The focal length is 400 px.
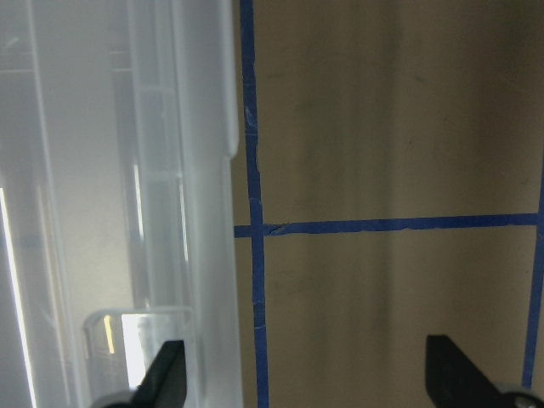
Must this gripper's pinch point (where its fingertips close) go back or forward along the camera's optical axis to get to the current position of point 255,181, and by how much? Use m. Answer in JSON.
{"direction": "forward", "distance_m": 0.153}

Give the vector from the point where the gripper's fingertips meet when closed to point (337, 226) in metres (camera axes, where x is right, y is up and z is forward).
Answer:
(0.040, 0.039, 0.162)

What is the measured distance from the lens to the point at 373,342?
1.122 ft

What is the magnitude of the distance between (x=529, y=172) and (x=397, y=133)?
0.115 m

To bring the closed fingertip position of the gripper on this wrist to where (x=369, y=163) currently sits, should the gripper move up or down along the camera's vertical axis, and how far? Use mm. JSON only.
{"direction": "up", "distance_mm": 90}

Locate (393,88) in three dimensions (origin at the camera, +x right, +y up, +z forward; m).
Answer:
(0.092, 0.088, 0.303)

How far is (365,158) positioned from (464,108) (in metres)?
0.085

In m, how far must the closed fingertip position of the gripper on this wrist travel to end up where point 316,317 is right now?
0.182

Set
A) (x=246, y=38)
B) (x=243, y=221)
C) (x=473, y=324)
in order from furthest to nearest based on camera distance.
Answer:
(x=473, y=324), (x=243, y=221), (x=246, y=38)

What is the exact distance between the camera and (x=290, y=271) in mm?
328

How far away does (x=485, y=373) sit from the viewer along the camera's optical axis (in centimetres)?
35.1

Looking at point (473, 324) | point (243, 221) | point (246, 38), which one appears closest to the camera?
point (246, 38)

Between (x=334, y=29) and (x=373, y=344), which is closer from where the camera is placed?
(x=334, y=29)

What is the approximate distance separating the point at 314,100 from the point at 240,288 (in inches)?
6.42

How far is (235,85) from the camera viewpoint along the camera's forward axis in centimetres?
29.9

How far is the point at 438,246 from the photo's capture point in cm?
32.8

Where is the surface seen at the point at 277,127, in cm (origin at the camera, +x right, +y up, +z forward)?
(0.3, 6.0, 30.6)

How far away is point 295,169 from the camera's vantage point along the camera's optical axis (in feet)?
1.024

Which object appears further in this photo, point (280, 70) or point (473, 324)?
point (473, 324)

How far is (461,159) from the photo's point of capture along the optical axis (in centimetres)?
31.5

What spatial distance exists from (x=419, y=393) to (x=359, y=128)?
0.242 metres

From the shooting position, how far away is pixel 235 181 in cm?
31.2

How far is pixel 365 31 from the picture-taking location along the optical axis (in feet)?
0.968

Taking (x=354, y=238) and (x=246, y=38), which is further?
(x=354, y=238)

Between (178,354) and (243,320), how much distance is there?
205 millimetres

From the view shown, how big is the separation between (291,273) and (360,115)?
13.9 cm

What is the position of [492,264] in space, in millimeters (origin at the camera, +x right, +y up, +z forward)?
(184, -51, 332)
